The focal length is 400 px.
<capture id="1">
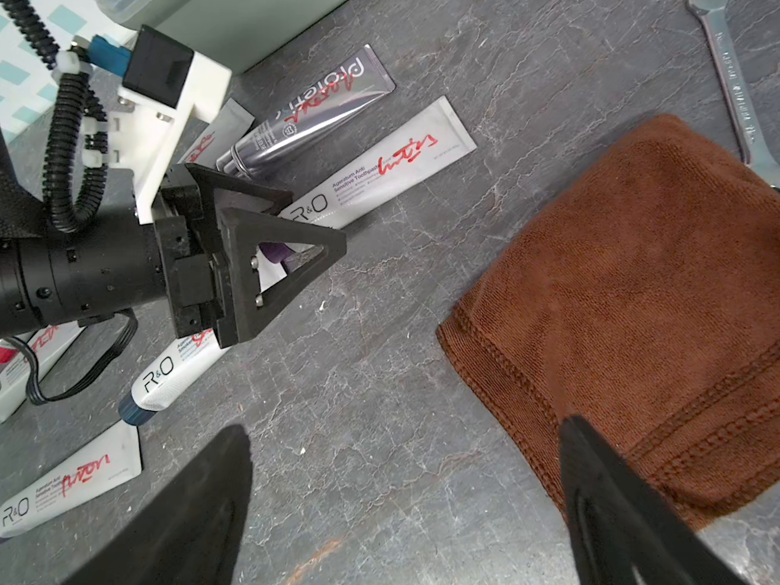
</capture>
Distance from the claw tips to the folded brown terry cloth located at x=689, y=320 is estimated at 17.7 centimeters.
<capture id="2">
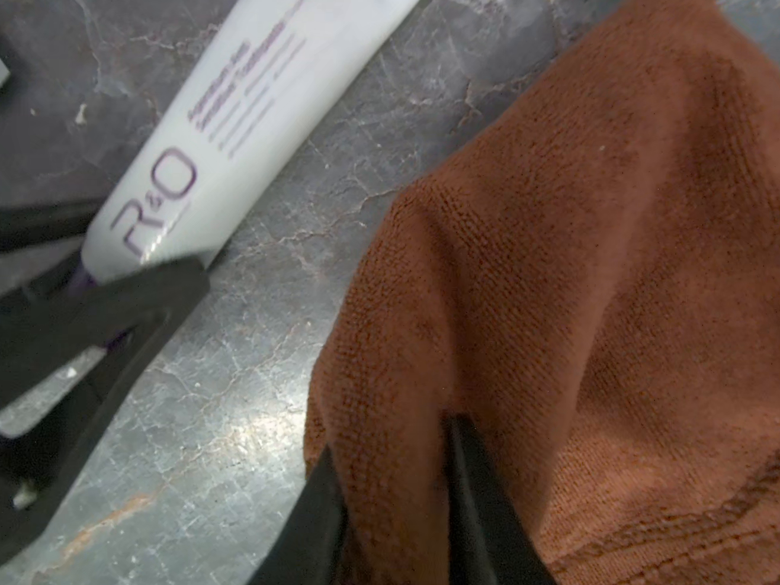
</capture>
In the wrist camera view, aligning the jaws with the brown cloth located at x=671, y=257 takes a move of 7.5 centimeters to the right and 3.3 centimeters up.
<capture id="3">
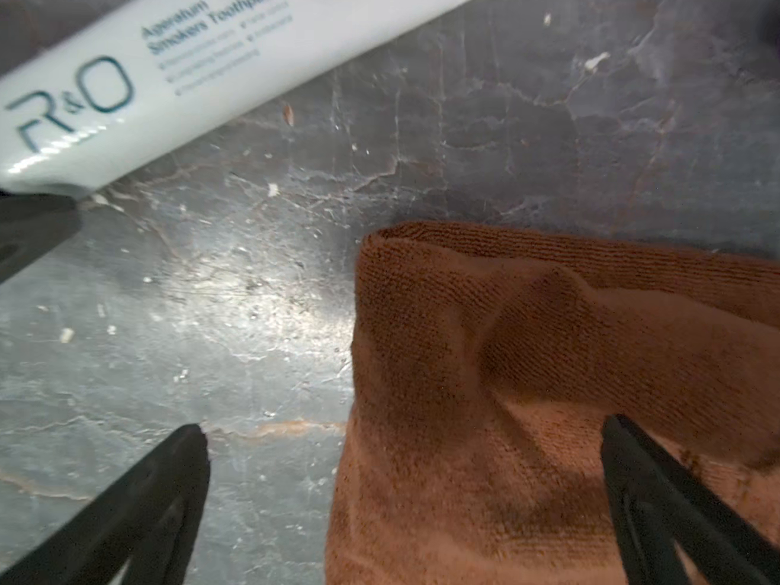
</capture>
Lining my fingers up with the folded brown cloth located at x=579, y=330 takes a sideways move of 4.9 centimeters to the right.
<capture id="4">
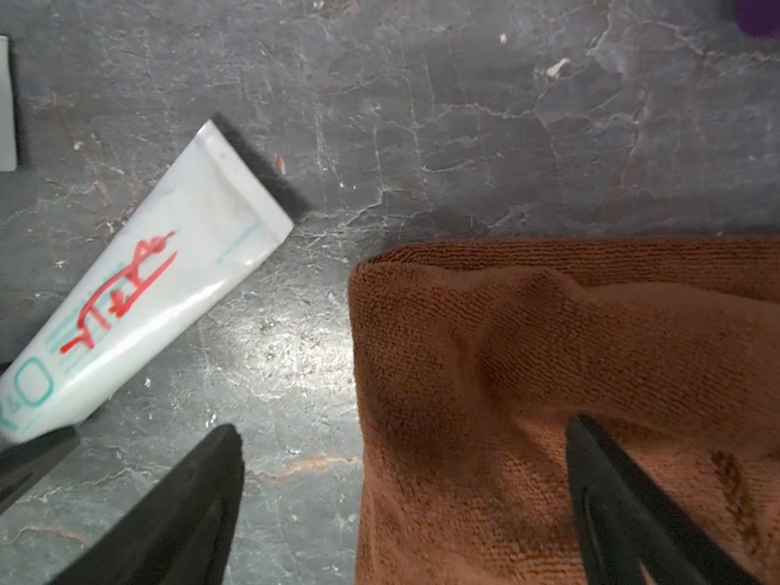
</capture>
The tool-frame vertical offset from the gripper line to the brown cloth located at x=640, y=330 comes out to 2.0 centimeters up.
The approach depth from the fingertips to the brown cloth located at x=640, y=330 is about 2.1 centimeters.
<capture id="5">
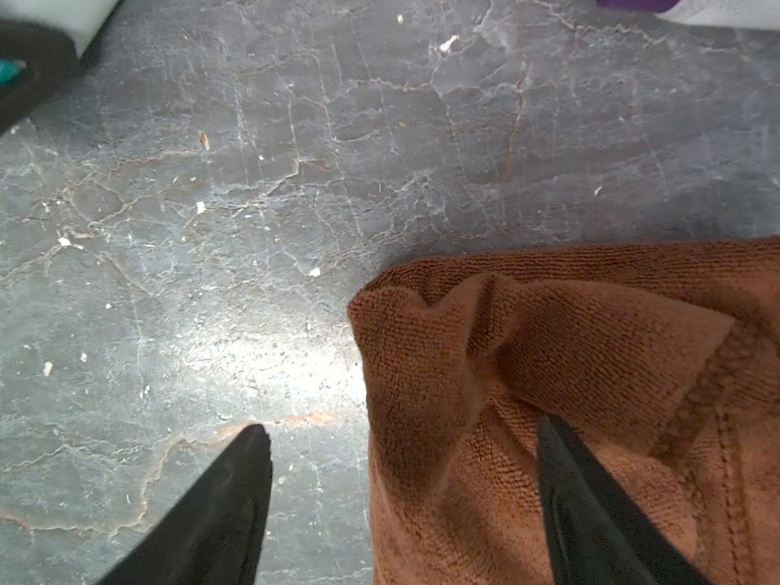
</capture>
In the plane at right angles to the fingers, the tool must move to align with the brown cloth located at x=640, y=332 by 6.5 centimeters to the right and 1.7 centimeters up.
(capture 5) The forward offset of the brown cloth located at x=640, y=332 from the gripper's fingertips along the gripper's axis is 2.5 centimeters.
